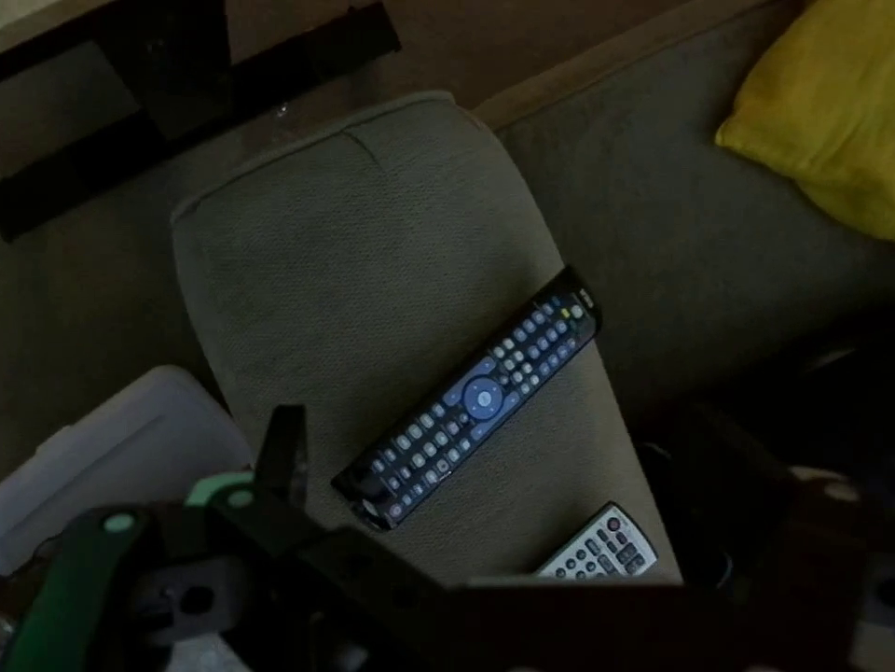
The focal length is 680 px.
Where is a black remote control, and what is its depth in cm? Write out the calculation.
Pixel: (404, 465)
Edge pixels: (354, 512), (590, 295)
Size in pixels = sqrt((590 - 354)^2 + (512 - 295)^2) = 321 px
True size ≈ 20.7 cm
Depth = focal length * true size / size in pixels = 680 * 20.7 / 321 = 43.9 cm
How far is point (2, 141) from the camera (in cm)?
100.7
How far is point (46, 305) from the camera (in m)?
1.05
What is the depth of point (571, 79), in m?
0.73
